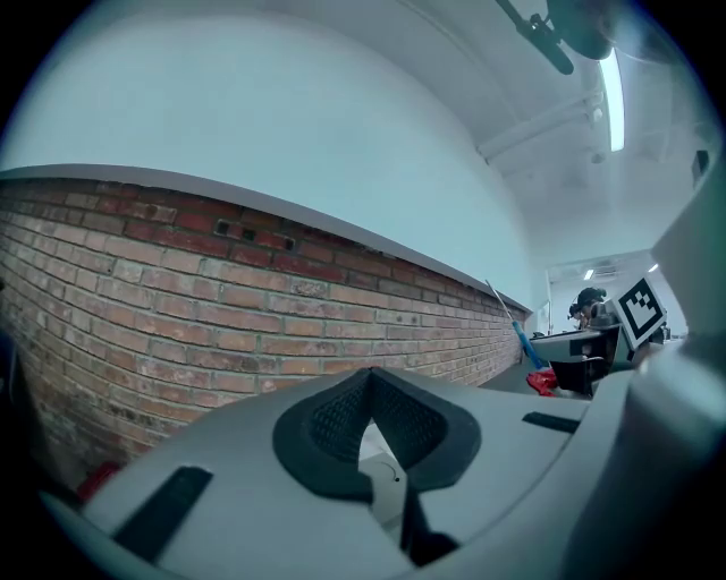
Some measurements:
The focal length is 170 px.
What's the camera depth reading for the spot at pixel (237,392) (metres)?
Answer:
0.358
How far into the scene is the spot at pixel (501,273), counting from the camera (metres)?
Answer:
1.041
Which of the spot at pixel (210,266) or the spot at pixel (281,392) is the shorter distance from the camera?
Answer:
spot at pixel (281,392)
